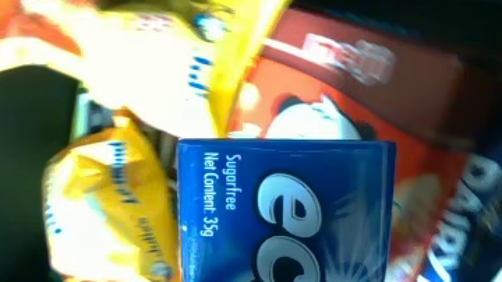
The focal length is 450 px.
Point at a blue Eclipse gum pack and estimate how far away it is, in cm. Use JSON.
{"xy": [287, 281], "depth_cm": 7.6}
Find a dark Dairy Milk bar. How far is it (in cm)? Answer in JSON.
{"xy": [488, 242], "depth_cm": 13.4}
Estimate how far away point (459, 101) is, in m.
0.116
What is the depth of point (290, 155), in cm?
7.6
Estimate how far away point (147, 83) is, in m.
0.141
